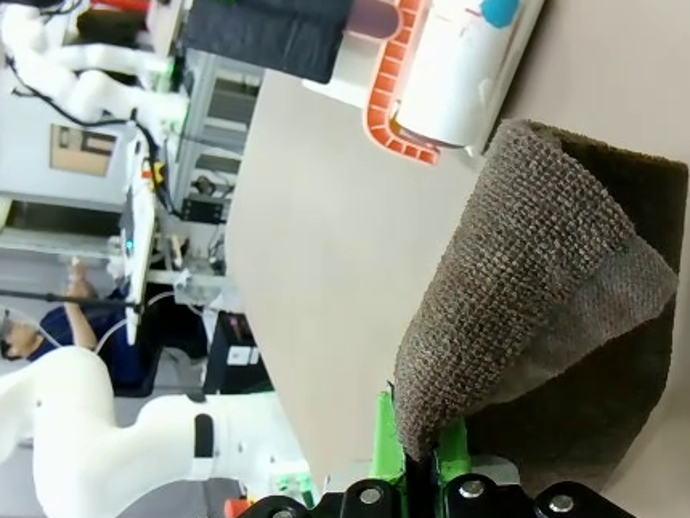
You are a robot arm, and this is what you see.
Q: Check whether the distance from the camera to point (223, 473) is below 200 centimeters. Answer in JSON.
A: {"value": true}
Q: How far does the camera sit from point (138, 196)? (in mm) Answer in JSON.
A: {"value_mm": 2342}
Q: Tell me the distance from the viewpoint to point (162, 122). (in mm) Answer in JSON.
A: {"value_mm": 1920}
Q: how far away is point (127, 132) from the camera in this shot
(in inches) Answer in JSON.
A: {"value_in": 103.2}
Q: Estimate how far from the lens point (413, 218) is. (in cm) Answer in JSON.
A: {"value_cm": 39.1}
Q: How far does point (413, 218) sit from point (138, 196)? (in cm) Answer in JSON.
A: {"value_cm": 216.4}
